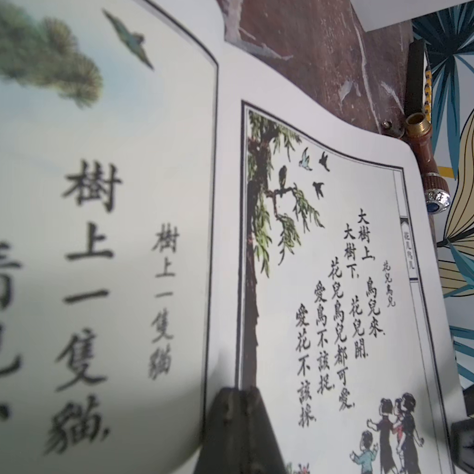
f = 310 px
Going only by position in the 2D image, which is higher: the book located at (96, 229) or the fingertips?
the book located at (96, 229)
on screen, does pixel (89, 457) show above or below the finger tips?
below
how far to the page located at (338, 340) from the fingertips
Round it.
approximately 3 inches
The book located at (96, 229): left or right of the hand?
left
